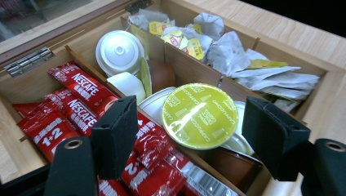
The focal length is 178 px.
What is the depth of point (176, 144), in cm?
11.7
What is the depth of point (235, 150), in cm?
12.9
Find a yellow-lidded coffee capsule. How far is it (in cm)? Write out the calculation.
Location: (197, 115)
Edge pixels: (162, 116), (237, 116)
Apparent size = 237 − 162 = 75 px
Real size ≈ 5.1 cm
Distance from the camera = focal length × real size / apparent size = 178 × 5.1 / 75 = 12.1 cm
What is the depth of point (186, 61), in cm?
17.3
